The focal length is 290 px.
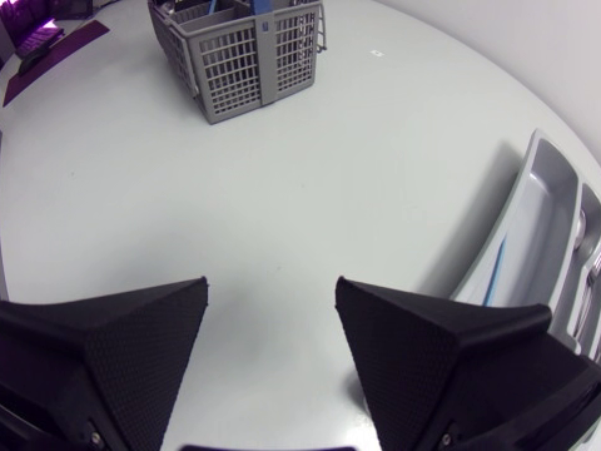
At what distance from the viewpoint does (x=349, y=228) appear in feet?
0.794

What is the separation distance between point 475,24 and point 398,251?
22.14 inches

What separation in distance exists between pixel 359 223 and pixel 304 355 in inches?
4.67

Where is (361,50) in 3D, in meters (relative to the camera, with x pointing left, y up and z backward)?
(-0.103, 0.275, -0.385)

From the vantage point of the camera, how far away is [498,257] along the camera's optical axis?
23.0cm

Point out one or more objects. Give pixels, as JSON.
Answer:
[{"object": "fork", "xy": [597, 264]}]

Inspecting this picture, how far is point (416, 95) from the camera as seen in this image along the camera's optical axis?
335 millimetres

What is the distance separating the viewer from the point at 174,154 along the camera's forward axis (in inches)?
10.79

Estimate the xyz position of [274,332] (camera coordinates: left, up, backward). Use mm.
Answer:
(18, -80, -201)

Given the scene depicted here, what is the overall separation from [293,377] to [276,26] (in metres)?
0.300

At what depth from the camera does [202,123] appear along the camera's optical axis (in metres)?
0.296

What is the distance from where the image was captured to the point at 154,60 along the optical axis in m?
0.372

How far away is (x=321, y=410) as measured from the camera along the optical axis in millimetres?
175

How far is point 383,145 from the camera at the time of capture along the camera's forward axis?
0.287m

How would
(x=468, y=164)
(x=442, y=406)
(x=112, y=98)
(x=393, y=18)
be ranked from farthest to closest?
(x=393, y=18) → (x=112, y=98) → (x=468, y=164) → (x=442, y=406)

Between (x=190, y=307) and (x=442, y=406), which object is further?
(x=190, y=307)

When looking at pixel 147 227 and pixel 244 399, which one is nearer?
pixel 244 399

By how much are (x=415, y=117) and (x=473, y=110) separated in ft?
0.384
